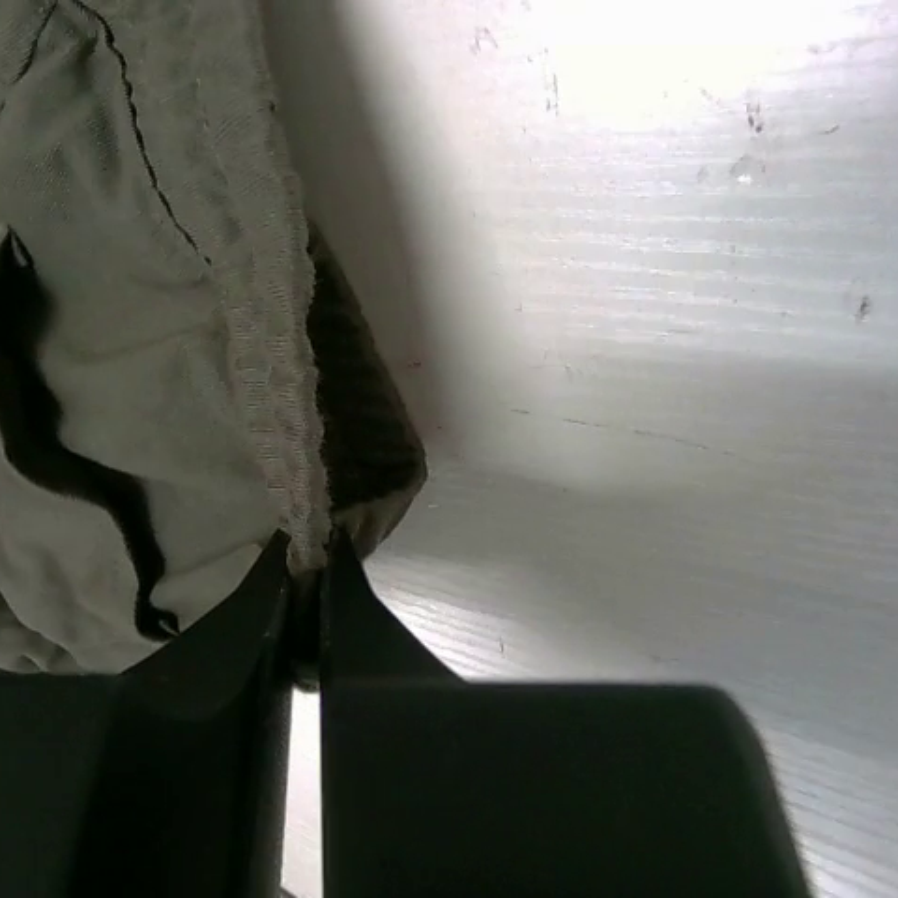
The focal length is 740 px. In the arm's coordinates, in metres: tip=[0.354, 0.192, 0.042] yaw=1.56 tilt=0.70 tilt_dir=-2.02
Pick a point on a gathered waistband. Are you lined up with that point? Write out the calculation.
Gathered waistband: at (283, 401)
Going straight down, the gripper lands at: (352, 511)
Gap right in the image ≈ -0.008 m
Gap up in the image ≈ 0.028 m
Image right, in the arm's axes = (cos(yaw), sin(yaw)) = (cos(1.56), sin(1.56)) = (0.011, 1.000)
Image up, in the arm's axes = (-sin(yaw), cos(yaw)) = (-1.000, 0.011)
Move = gap right × image right + gap up × image up = -0.008 × (0.011, 1.000) + 0.028 × (-1.000, 0.011) = (-0.028, -0.008) m
Target = tip + move = (0.354, 0.192) + (-0.028, -0.008) = (0.326, 0.184) m
Length of the move = √((-0.028)² + (-0.008)²) = 0.029 m
Lined up (within 0.02 m)? 0.029 ≥ 0.02, so no
